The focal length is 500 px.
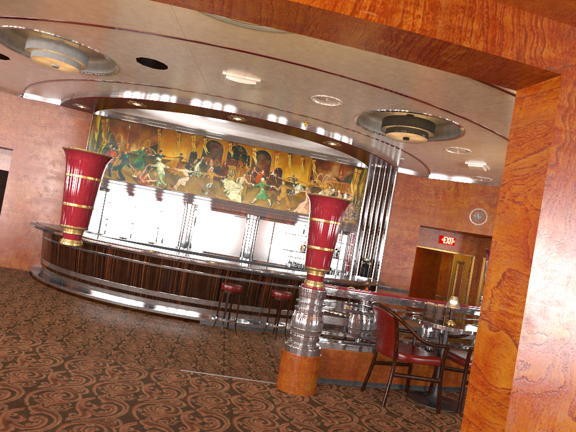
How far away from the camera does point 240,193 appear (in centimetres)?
1128

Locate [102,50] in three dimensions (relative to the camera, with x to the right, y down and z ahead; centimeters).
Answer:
(-241, -224, 648)

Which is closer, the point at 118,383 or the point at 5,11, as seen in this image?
the point at 118,383

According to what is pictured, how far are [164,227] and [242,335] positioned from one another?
14.3 feet

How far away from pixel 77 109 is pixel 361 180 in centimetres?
645

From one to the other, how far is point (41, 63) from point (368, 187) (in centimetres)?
713

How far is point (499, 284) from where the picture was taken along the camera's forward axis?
211 centimetres

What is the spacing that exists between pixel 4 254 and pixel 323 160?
7.13 m

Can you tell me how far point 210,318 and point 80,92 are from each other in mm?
4829

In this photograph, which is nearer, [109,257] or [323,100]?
[323,100]

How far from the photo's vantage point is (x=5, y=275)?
30.8ft

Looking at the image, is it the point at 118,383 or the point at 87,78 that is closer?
the point at 118,383

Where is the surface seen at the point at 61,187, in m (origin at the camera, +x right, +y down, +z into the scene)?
(-4.83, -0.75, 10.65)

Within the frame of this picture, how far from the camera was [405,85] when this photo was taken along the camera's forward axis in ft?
19.0

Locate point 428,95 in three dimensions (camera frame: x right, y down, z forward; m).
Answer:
(1.69, -1.53, 6.00)

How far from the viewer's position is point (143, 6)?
4866 millimetres

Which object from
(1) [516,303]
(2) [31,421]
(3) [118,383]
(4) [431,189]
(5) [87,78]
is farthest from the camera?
(4) [431,189]

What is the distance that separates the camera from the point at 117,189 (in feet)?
35.9

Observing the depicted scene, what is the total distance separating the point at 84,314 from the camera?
735 cm

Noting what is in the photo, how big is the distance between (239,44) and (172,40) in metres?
0.82

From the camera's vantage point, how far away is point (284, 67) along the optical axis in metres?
5.90

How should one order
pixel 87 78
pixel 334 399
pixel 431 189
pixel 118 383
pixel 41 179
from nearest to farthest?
pixel 118 383
pixel 334 399
pixel 87 78
pixel 41 179
pixel 431 189

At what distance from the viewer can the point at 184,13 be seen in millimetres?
4868
